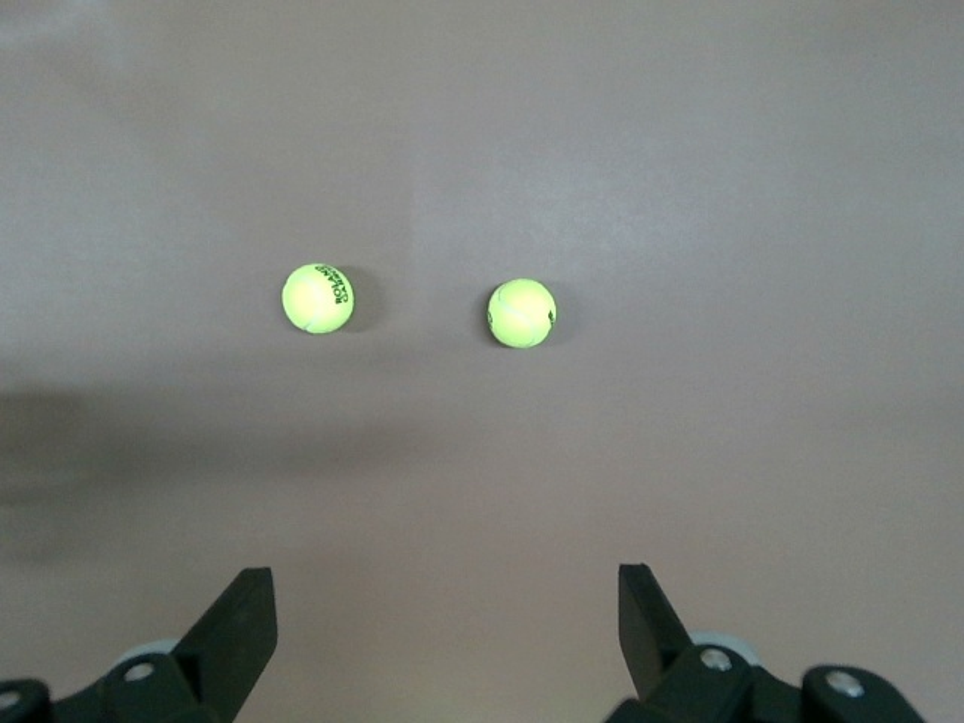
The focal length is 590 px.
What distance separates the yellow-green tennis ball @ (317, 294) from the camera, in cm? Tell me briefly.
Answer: I'd say 54.5 cm.
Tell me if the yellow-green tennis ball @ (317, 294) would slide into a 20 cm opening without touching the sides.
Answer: yes
